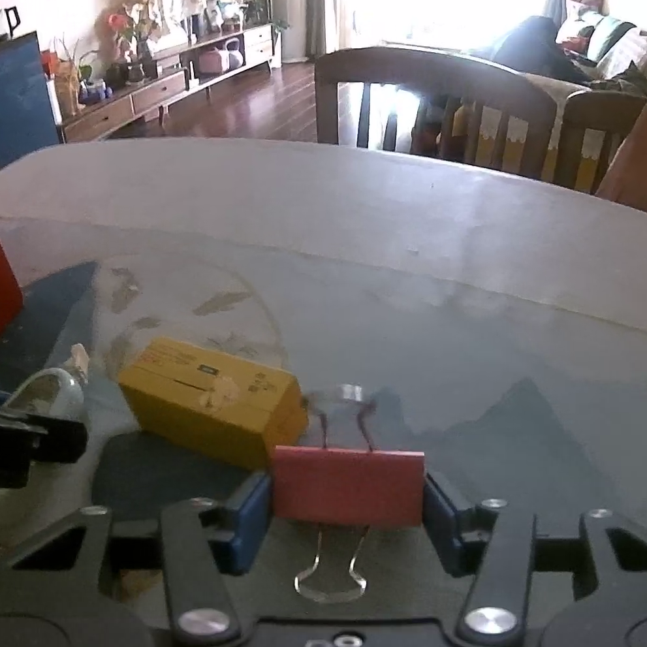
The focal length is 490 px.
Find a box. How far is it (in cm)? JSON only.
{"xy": [227, 407], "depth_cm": 17.2}
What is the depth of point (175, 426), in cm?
18.7
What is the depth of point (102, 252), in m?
0.308
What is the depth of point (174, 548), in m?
0.076
